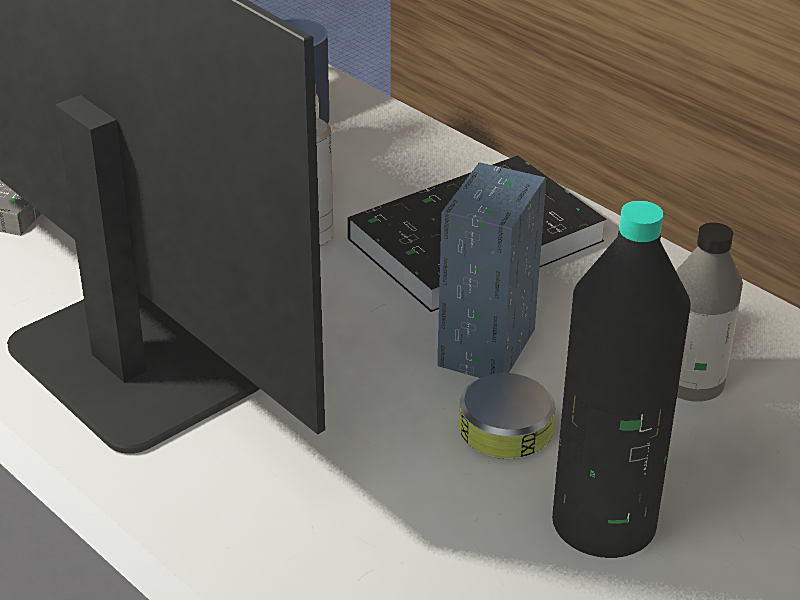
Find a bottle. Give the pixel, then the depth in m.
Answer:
[709,313], 1.341 m

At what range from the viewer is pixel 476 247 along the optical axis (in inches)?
52.81

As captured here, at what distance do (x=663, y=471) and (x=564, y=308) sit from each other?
328mm

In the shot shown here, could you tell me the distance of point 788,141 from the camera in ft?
5.51

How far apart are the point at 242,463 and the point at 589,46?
30.48 inches

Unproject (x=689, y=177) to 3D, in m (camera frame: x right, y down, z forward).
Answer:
(0.346, -0.146, 1.812)

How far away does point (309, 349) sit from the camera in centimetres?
116.3

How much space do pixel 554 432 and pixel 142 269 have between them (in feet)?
1.30

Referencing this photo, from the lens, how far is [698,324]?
1351 mm

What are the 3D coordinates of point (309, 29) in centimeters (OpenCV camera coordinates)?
(-10.6, -31.7, 177.7)

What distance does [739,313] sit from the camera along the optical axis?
4.957 ft

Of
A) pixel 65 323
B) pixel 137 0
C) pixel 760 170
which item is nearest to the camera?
pixel 137 0

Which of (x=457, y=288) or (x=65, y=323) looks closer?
(x=457, y=288)

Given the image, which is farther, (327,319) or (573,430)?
(327,319)

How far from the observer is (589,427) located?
1.17 m

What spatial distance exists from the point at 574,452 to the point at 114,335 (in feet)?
1.46

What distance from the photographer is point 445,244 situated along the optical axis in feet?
4.44

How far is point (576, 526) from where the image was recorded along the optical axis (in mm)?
1238
